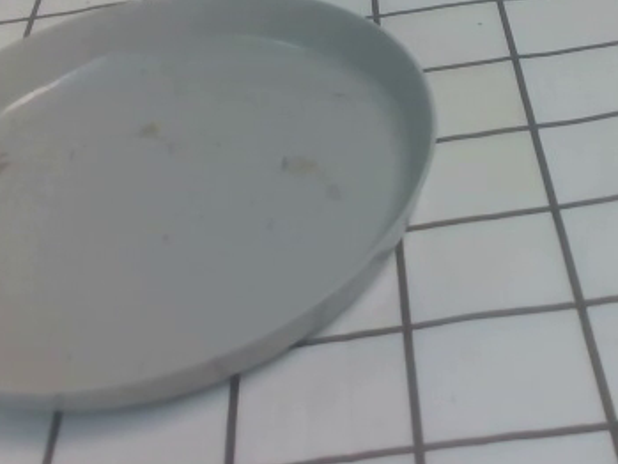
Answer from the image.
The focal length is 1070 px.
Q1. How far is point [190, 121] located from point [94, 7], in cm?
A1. about 10.8 cm

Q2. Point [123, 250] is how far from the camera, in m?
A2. about 0.348 m

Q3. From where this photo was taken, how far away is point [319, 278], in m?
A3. about 0.322 m

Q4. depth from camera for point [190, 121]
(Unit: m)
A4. about 0.394 m

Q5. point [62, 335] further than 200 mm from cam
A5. yes

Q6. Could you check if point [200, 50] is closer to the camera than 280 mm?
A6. no

